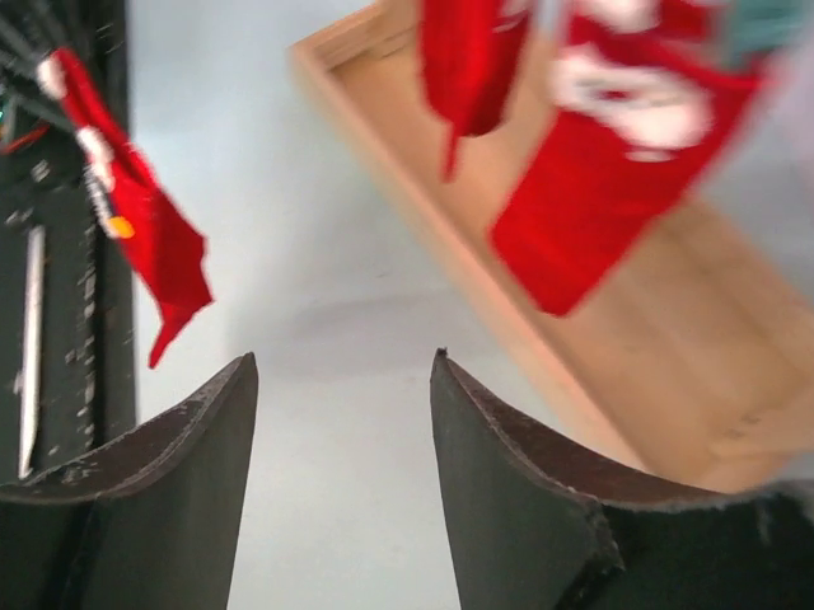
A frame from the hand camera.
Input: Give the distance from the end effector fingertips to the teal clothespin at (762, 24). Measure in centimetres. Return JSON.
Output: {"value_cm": 14.8}
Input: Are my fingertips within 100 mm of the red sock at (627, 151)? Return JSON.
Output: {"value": false}
